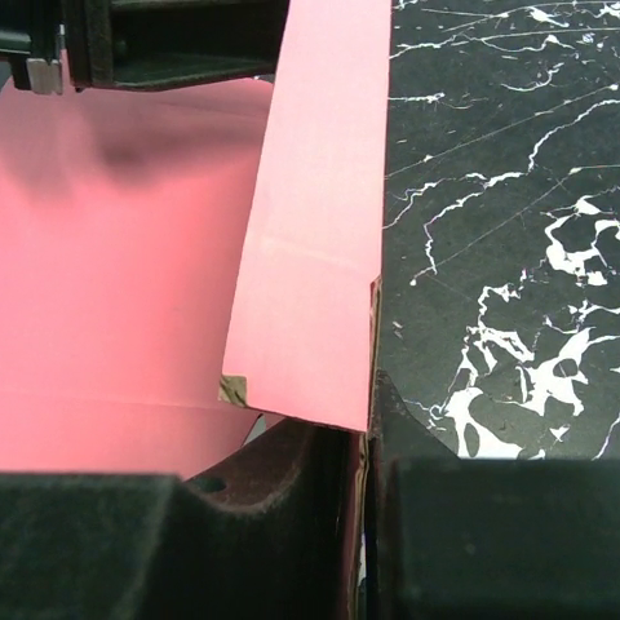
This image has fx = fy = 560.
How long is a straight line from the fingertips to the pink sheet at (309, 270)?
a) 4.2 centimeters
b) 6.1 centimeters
b
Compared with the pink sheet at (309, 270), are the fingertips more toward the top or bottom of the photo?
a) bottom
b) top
a
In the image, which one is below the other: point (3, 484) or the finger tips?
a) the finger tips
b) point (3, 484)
b
